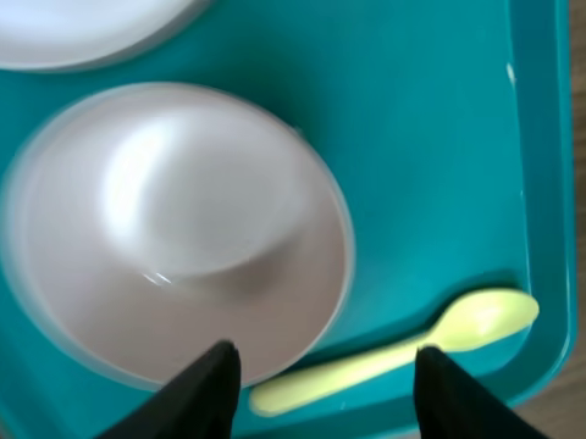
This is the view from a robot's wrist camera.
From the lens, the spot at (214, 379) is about 0.08 m away.
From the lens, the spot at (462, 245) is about 0.19 m away.
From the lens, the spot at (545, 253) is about 0.19 m away.
